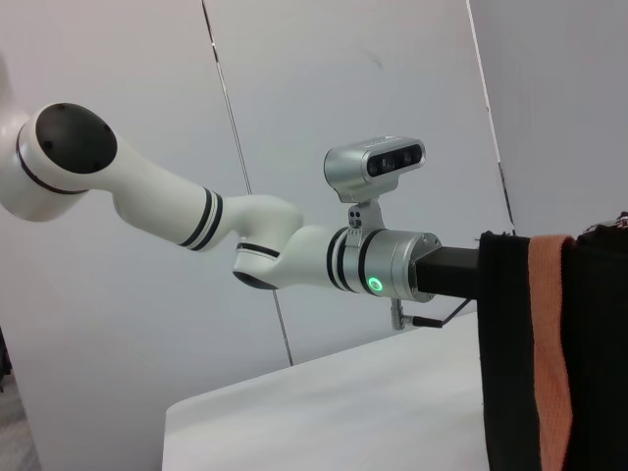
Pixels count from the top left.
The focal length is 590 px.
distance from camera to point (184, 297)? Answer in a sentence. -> From the lens, point (184, 297) is about 92.7 cm away.
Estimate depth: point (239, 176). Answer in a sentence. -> Point (239, 176) appears at a camera distance of 93.6 cm.
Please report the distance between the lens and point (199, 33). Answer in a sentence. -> Along the camera's viewing axis, point (199, 33) is 91.5 cm out.
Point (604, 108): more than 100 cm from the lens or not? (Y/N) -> N
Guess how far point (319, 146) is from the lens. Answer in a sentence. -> Seen from the camera, point (319, 146) lies at a depth of 95.8 cm.
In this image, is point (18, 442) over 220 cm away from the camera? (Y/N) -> Y
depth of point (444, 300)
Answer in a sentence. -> The camera's distance to point (444, 300) comes out to 100.4 cm.
